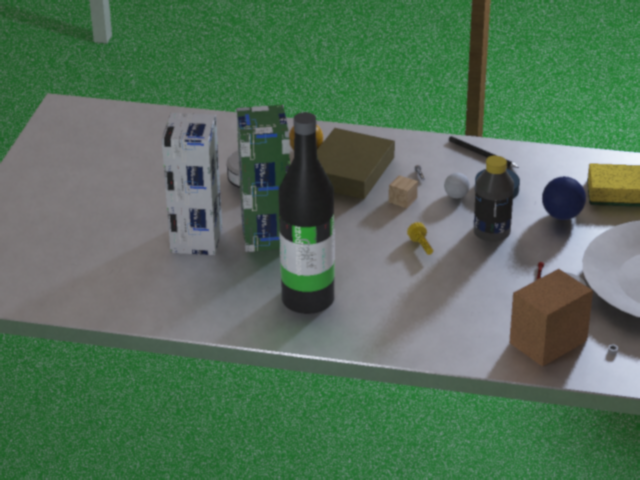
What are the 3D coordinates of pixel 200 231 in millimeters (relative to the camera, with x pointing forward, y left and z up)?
(2385, 176, 13)

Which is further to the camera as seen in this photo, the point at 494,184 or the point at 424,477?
the point at 424,477

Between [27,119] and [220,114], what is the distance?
165.6 centimetres

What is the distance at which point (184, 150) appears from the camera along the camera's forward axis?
2304 mm

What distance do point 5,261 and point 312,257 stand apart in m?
0.48

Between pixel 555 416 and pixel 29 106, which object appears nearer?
pixel 555 416

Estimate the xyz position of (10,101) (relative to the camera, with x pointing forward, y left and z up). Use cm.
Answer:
(434.9, 83.0, 37.2)

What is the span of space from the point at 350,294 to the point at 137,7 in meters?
2.63

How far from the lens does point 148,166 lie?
102.62 inches

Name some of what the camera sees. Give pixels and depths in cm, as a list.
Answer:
- cube (403, 191): 248.8 cm
- bottle (493, 201): 238.8 cm

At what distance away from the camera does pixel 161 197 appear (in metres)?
2.53

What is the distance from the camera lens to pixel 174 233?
2.39 meters

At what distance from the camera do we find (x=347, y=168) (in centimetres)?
253.6

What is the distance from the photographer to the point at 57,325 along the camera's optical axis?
228.0cm

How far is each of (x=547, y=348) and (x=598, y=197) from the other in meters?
0.40

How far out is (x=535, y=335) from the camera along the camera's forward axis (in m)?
2.18

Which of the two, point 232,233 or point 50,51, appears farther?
point 50,51

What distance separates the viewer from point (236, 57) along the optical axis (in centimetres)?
453.1
